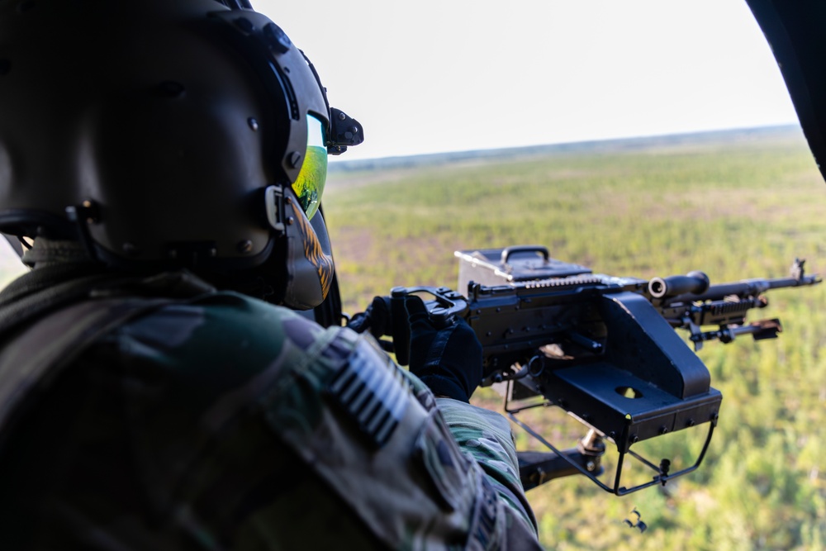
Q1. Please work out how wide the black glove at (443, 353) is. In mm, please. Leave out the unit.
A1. 104

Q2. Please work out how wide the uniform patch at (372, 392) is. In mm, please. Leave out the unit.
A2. 80

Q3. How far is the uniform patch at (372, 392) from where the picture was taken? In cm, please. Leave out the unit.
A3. 46.5

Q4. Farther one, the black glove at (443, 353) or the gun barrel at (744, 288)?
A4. gun barrel

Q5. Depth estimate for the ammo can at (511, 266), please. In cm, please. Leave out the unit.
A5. 125.3

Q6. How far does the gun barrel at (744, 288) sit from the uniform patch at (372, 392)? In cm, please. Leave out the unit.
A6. 128.4

